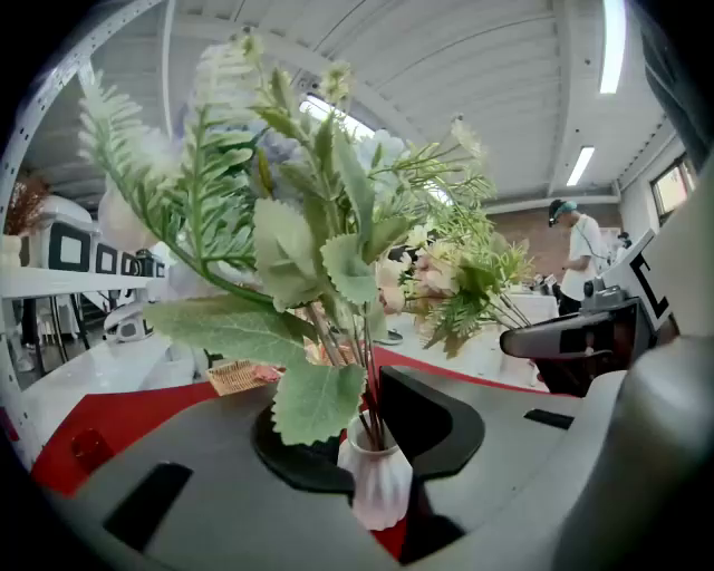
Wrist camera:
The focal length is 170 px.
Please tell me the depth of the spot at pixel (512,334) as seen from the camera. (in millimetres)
124
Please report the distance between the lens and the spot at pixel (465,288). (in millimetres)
142
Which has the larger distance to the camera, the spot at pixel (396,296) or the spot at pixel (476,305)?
spot at pixel (396,296)
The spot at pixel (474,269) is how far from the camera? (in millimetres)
125
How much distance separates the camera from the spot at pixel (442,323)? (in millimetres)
145
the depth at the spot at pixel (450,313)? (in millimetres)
143
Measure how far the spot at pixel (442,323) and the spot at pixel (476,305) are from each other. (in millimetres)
37
